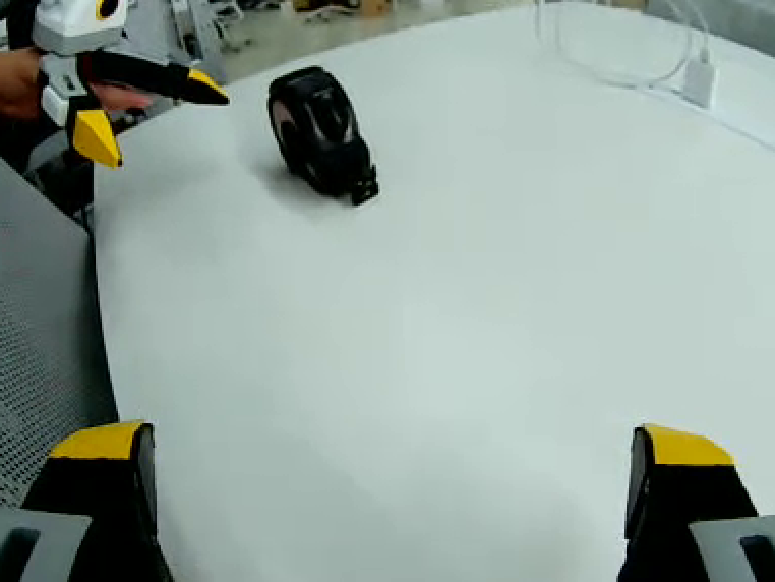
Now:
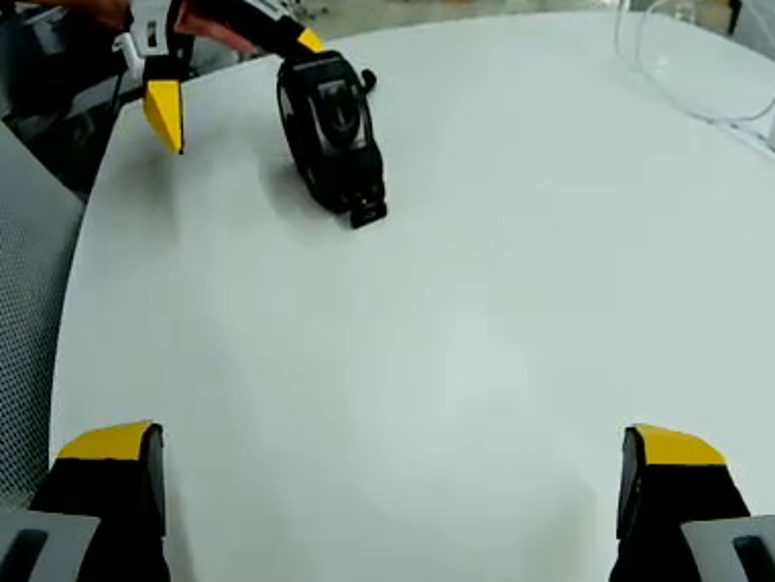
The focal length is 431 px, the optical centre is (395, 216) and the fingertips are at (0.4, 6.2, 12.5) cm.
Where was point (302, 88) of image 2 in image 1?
[297, 98]
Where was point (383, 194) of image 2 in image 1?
[374, 176]
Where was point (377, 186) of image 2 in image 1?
[368, 170]
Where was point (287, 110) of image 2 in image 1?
[283, 118]
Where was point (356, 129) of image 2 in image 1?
[346, 126]
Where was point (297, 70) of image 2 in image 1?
[291, 84]
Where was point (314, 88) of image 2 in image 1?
[309, 96]
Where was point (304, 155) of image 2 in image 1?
[301, 154]
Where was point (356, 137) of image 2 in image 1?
[346, 133]
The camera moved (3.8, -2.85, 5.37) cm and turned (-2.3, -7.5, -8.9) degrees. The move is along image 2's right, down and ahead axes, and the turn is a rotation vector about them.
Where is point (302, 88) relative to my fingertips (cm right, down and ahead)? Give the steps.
In image 1: (297, 98)
Lens distortion: small
Without the rotation = (297, 98) rotated by (2.3, 7.5, 8.9) degrees = (374, 72)
Parallax in x = 374 - 302 = 72 px
Pixels from centre = 374 - 395 = -21 px
Depth = (focal length * move right - pixels from centre * move ahead) / parallax = (431 * 3.8 - (-21) * 5.37) / 72 = (1637.8 - (-112.77)) / 72 = 1750.57 / 72 = 24.3 cm
Right of the camera ≈ -5.5 cm
Down from the camera ≈ -7.6 cm
From the fingertips = (right, down, depth) - fingertips = (-5.5, -7.6, 24.3) - (0.4, 6.2, 12.5) = (-5.9, -13.8, 11.8) cm
Is that point where the fingertips would close? no
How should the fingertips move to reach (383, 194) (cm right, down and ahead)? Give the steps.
In image 1: (374, 176)
Lens distortion: small
Without the rotation = (374, 176) rotated by (2.3, 7.5, 8.9) degrees = (438, 160)
Parallax in x = 438 - 383 = 55 px
Pixels from centre = 438 - 395 = 43 px
Depth = (focal length * move right - pixels from centre * move ahead) / parallax = (431 * 3.8 - 43 * 5.37) / 55 = (1637.8 - 230.91) / 55 = 1406.89 / 55 = 25.6 cm
Right of the camera = (x - centre x) * depth / focal length = (383 - 395) * 25.6 / 431 = -0.7 cm
Down from the camera = (y - centre y) * depth / focal length = (194 - 216) * 25.6 / 431 = -1.3 cm
From the fingertips = (right, down, depth) - fingertips = (-0.7, -1.3, 25.6) - (0.4, 6.2, 12.5) = (-1.1, -7.5, 13.1) cm
Is that point where the fingertips would close? no
